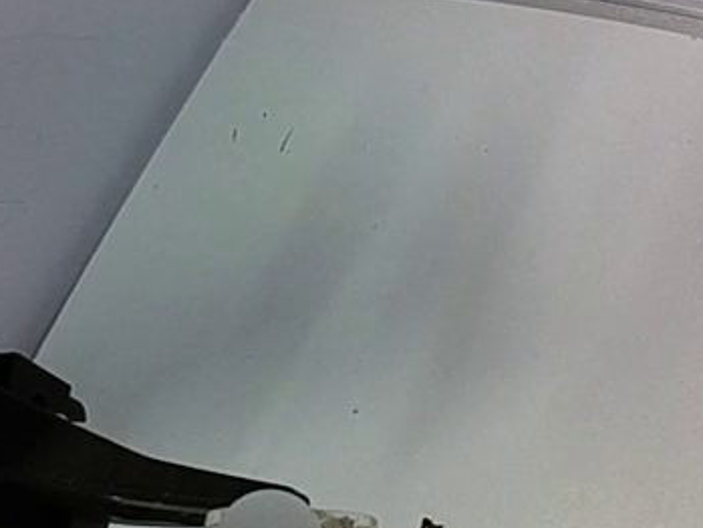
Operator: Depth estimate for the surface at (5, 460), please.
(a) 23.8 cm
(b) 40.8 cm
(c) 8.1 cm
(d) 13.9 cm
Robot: d
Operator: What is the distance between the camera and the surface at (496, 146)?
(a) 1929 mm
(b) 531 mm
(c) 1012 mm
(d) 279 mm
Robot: b
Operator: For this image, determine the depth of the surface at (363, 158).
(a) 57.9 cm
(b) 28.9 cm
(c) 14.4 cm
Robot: a
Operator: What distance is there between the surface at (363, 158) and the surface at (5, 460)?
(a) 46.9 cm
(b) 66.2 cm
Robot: a
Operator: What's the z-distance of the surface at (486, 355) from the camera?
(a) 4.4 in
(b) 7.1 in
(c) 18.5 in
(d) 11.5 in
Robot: c
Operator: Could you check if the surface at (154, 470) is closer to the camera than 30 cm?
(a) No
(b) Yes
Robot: b
